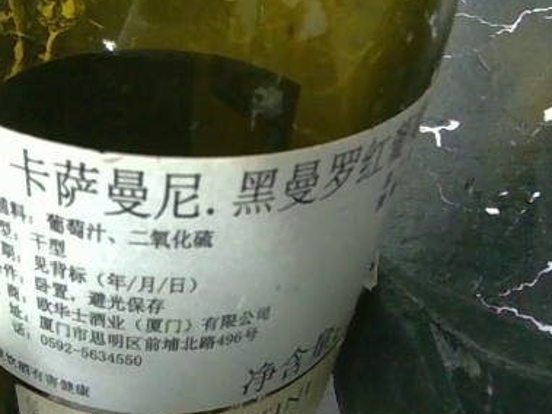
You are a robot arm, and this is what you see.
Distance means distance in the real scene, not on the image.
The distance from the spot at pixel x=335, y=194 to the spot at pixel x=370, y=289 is 4 cm.
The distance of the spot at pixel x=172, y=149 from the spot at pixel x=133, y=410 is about 4 cm.
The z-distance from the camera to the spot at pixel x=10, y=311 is 8 cm.
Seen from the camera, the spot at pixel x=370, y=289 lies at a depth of 11 cm.
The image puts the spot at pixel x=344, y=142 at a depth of 7 cm.
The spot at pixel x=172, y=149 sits 6 cm from the camera.
